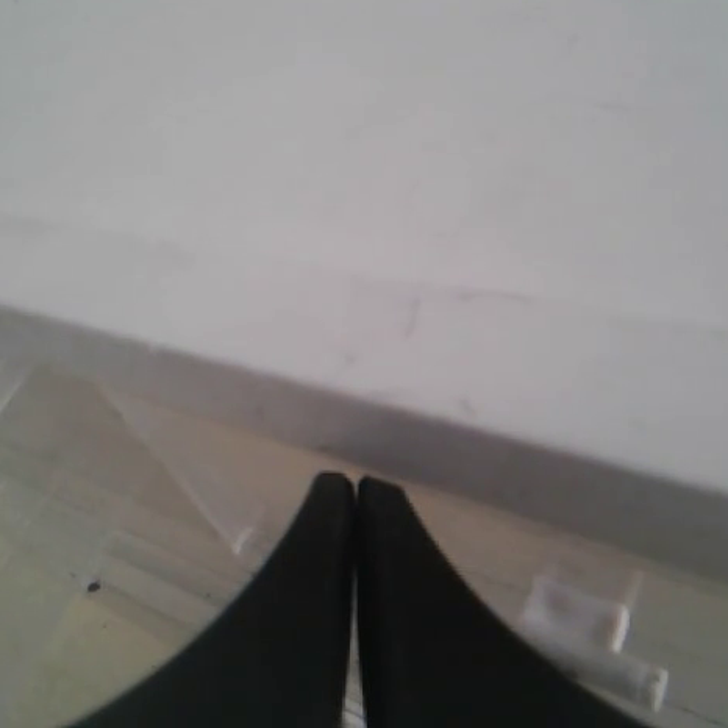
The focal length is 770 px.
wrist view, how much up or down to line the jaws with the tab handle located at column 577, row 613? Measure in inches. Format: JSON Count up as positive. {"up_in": -0.5}
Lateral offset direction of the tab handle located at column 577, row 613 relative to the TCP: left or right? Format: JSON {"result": "right"}
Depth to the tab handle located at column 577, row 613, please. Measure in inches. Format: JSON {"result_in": 4.7}
